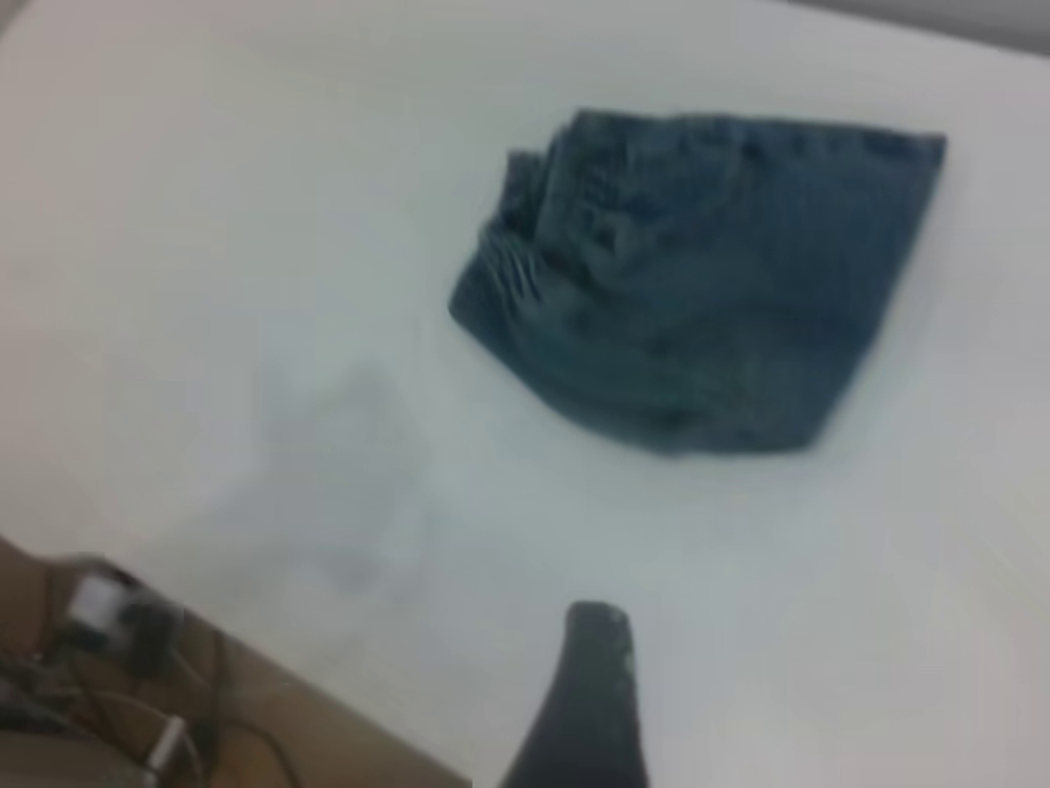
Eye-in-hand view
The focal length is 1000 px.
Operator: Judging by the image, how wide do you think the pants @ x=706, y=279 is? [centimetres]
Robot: ~26.0 cm
